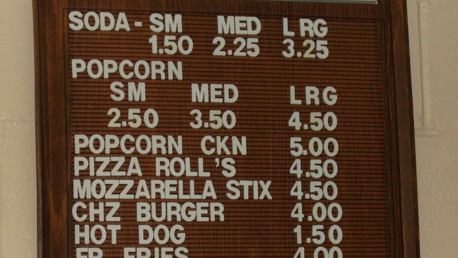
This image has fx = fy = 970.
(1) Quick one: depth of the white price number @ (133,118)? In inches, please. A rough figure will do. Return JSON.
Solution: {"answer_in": 52}
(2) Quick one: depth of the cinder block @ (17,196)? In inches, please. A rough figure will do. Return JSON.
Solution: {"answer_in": 52}
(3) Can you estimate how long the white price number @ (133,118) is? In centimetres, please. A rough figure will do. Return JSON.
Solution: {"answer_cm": 6}
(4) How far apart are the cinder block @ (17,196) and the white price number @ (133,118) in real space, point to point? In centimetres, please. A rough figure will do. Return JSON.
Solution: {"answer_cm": 19}
